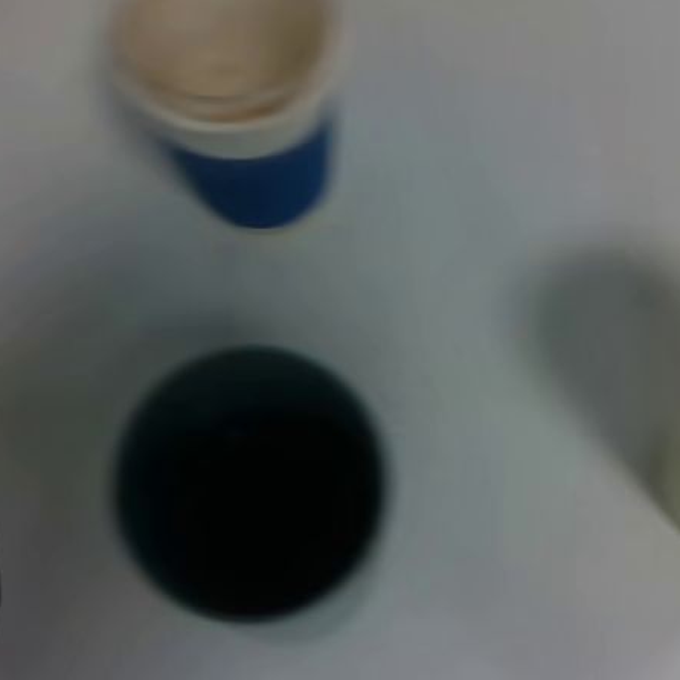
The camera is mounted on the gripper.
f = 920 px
[request] Is the perpendicular distance from the teal cup located at 250,482 to the gripper's pointing axis greater than 4.3 cm?
[reply] yes
[request] Tell me: left or right, which way does the blue cup located at 234,84 have to move in this photo to be in line with the gripper?
[reply] right
[request] For the gripper to back away from the blue cup located at 234,84, is the correct image-space direction up or down?
[reply] down
